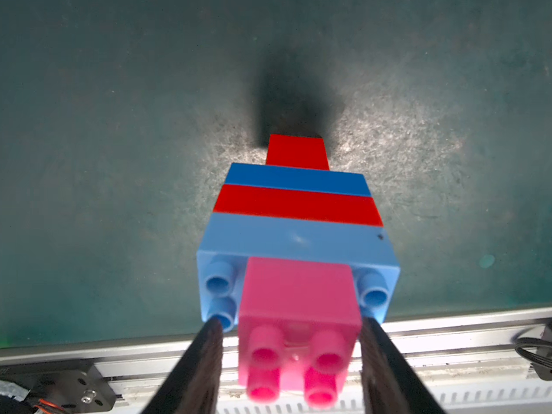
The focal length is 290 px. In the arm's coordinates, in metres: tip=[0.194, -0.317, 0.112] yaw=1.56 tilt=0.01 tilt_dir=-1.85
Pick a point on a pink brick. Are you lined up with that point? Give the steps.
Pink brick: pixel (299, 297)
Where the gripper would land: (290, 342)
Gap right in the image ≈ 0.003 m
Gap up in the image ≈ 0.026 m
Image right, in the arm's axes = (cos(yaw), sin(yaw)) = (cos(1.56), sin(1.56)) = (0.011, 1.000)
Image up, in the arm's axes = (-sin(yaw), cos(yaw)) = (-1.000, 0.011)
Move = gap right × image right + gap up × image up = 0.003 × (0.011, 1.000) + 0.026 × (-1.000, 0.011) = (-0.026, 0.003) m
Target = tip + move = (0.194, -0.317) + (-0.026, 0.003) = (0.168, -0.314) m
Distance to move = √((-0.026)² + 0.003²) = 0.026 m
Lined up (within 0.02 m)? 0.026 ≥ 0.02, so no
